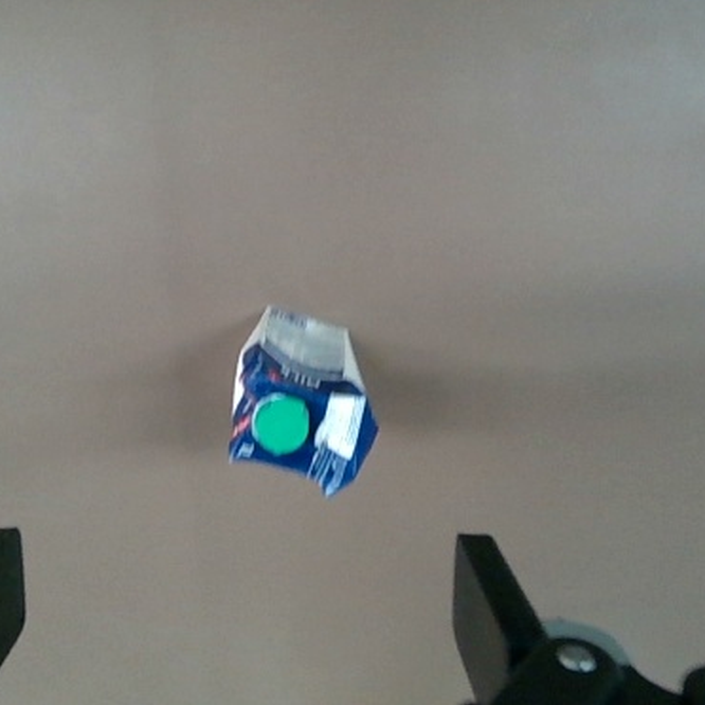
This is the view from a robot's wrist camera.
the green cap z-depth (inches) = 17
